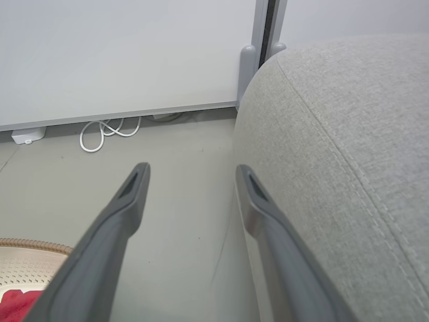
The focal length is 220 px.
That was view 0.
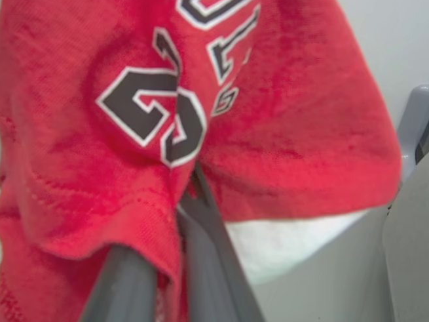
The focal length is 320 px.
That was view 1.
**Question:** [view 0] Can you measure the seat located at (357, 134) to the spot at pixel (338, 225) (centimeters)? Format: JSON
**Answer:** {"value_cm": 6.9}

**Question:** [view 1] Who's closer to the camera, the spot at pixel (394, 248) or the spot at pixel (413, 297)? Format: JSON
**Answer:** {"value": "spot at pixel (413, 297)"}

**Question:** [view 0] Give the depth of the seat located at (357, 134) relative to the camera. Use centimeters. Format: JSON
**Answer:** {"value_cm": 16.8}

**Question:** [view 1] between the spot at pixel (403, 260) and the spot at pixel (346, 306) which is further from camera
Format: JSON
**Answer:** {"value": "spot at pixel (346, 306)"}

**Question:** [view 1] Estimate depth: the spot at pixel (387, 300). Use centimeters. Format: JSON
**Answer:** {"value_cm": 59.6}

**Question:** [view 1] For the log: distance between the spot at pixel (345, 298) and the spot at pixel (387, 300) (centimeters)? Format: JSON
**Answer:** {"value_cm": 7.1}

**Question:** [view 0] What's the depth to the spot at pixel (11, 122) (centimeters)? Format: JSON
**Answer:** {"value_cm": 59.8}

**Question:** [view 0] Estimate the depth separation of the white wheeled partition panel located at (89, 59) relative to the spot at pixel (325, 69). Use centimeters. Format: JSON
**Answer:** {"value_cm": 28.5}

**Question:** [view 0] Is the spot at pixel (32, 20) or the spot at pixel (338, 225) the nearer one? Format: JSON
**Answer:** {"value": "spot at pixel (338, 225)"}

